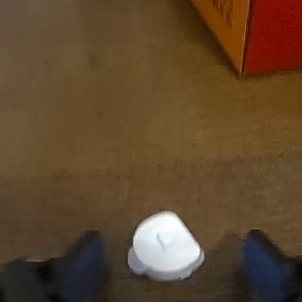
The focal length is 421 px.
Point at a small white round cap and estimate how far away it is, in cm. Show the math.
Position in the image: (165, 255)
Edge pixels: (140, 222), (181, 280)
Span in the image = sqrt((181 - 140)^2 + (280 - 222)^2) = 71 px
Real span: about 2.8 cm
Depth = focal length * real span / span in the image = 421 * 2.8 / 71 = 16.6 cm
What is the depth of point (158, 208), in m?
0.185
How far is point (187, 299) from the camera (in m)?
0.155
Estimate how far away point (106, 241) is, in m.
0.173
